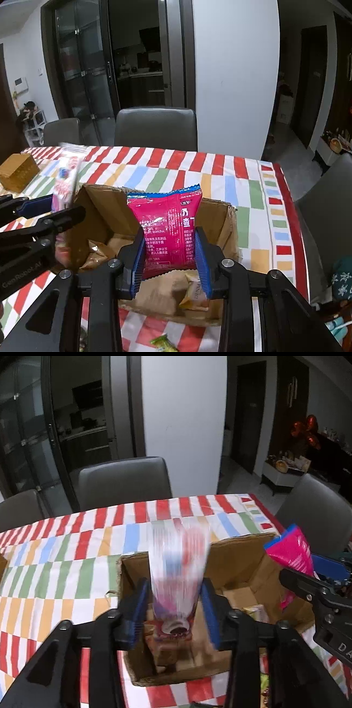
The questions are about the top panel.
1. Looking at this photo, what's the depth of the pink snack packet seen at 168,216? In meters, please. A rough figure will do. Number only.
0.11
2. Estimate the camera's range to the striped tablecloth seen at 222,173. In meters, please. A rough figure will do. Number only.
0.49
3. Check whether the spot at 189,315 lies at a greater depth than the spot at 286,102.
No
4. Need depth of the spot at 105,208 from the camera. In meters, please. A rough figure will do. Number only.
0.27
5. Can you tell how far the spot at 272,170 is from the camera? In meters, please. A rough figure will do. Number only.
0.49
